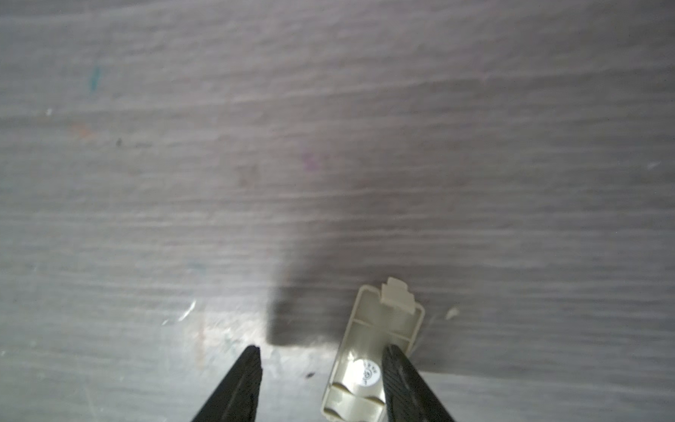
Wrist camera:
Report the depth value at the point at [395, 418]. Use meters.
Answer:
The point at [395, 418] sits about 0.081 m away.
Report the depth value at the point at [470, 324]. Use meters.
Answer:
The point at [470, 324] sits about 0.096 m away.
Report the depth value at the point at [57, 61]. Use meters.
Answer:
The point at [57, 61] sits about 0.092 m away.
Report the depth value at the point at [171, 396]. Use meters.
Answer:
The point at [171, 396] sits about 0.113 m away.
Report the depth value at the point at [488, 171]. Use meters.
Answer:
The point at [488, 171] sits about 0.087 m away.
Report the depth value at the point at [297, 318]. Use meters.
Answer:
The point at [297, 318] sits about 0.101 m away.
